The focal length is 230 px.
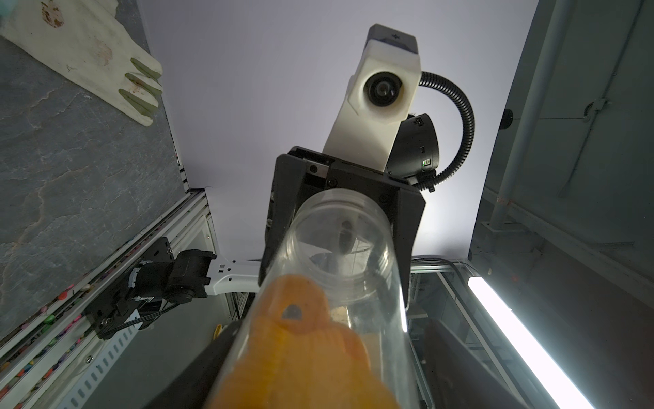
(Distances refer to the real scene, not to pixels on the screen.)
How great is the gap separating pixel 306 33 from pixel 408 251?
597mm

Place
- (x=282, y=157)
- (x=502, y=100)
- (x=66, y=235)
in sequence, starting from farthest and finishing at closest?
1. (x=502, y=100)
2. (x=66, y=235)
3. (x=282, y=157)

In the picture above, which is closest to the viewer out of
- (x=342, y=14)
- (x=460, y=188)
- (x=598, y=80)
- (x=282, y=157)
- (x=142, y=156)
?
(x=282, y=157)

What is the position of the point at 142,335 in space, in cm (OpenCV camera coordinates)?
(-37.6, 25.2, 45.9)

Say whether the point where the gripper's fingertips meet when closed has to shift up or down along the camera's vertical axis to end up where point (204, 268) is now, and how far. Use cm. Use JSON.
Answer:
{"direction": "down", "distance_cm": 6.4}

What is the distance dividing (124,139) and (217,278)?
0.974 feet

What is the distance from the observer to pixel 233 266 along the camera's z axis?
435mm

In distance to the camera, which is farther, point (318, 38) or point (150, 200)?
point (318, 38)

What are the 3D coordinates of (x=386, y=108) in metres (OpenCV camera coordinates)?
(0.031, -0.047, 0.125)

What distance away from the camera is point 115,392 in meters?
0.398

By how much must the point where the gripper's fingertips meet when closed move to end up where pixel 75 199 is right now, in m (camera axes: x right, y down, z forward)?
(-0.375, -0.053, 0.242)

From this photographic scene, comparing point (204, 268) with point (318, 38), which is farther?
point (318, 38)

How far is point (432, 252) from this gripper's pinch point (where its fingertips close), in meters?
0.853

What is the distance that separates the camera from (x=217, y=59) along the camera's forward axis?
22.08 inches

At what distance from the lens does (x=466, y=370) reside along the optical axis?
0.067 metres

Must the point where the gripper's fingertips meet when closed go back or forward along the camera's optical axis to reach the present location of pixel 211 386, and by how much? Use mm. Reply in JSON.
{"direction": "back", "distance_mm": 29}

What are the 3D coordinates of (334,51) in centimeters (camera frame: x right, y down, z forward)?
(1.3, -35.4, 58.0)

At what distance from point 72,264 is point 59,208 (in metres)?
0.078

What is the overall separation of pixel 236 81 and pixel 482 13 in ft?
2.084

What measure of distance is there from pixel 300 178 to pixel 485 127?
753 mm

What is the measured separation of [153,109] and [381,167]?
21.41 inches

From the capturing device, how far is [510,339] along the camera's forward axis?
1.915 ft

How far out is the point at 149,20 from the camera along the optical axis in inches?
19.90

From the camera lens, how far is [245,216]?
74.7cm

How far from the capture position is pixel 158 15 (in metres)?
0.505

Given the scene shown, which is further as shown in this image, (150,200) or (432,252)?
(432,252)

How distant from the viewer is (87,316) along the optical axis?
349 millimetres
